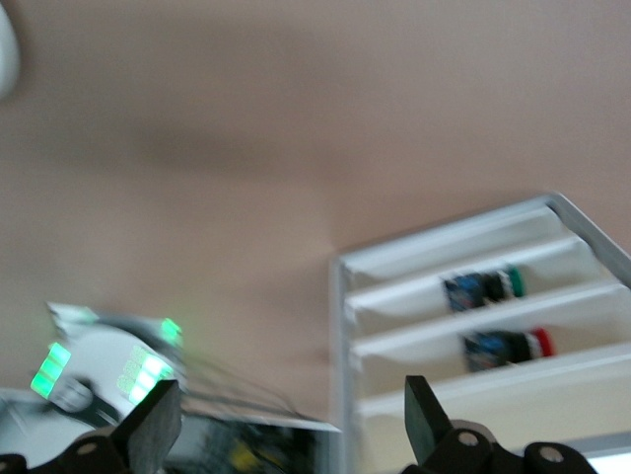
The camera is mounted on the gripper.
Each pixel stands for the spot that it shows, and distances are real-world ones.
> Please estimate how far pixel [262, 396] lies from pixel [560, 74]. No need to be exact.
around 68 centimeters
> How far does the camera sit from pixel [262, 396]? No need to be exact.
around 73 centimeters
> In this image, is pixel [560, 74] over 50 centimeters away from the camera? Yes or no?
no
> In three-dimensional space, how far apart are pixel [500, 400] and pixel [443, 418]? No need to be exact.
around 24 centimeters
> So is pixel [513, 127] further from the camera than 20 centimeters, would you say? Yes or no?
yes
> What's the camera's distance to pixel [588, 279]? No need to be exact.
around 38 centimeters
